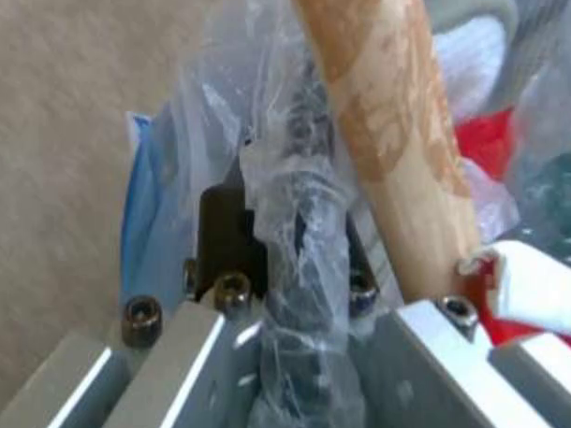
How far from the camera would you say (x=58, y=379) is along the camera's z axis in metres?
0.073

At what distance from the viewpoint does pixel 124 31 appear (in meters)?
0.486

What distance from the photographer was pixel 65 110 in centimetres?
42.6

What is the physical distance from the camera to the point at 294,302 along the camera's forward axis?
0.100m

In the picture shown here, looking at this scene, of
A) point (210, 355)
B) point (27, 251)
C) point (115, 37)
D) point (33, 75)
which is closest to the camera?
point (210, 355)

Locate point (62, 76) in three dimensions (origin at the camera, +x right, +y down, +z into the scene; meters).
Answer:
(-0.228, -0.106, 0.435)

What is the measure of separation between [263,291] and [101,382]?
1.56 inches

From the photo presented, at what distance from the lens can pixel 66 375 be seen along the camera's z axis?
74mm

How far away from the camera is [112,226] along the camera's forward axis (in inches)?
16.23

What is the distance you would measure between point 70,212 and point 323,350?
1.191 feet

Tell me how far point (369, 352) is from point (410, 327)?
0.049 feet

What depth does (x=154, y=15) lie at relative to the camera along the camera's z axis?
0.513 meters

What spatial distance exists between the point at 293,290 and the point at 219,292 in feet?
0.053

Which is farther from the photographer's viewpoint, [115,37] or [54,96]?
[115,37]

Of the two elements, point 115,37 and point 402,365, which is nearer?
point 402,365

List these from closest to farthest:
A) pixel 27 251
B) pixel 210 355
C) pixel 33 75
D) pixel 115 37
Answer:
pixel 210 355 → pixel 27 251 → pixel 33 75 → pixel 115 37

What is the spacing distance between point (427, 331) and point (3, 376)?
36.0 cm

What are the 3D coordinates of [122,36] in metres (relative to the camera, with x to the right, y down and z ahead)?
(-0.182, -0.148, 0.482)

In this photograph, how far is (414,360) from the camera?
8.6cm

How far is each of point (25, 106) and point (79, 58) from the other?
0.070 metres

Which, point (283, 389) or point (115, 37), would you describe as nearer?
point (283, 389)

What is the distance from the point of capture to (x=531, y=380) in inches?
3.24

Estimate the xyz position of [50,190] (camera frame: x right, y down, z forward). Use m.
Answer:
(-0.218, -0.016, 0.396)
